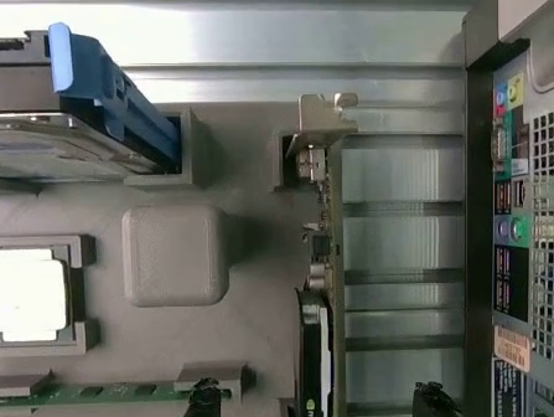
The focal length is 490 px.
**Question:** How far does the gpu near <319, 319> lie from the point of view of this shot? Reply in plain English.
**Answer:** 202 mm, roughly.

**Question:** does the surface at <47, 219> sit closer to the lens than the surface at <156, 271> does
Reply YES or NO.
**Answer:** NO.

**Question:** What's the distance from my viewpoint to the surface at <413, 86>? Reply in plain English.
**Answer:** Estimated at 288 mm.

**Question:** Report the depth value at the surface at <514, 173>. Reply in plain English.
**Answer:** 243 mm from the camera.

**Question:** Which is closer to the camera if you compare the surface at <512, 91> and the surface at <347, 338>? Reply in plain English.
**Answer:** Looks like the surface at <512, 91>.

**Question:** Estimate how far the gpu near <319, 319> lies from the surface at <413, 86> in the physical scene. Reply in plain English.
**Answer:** ~158 mm

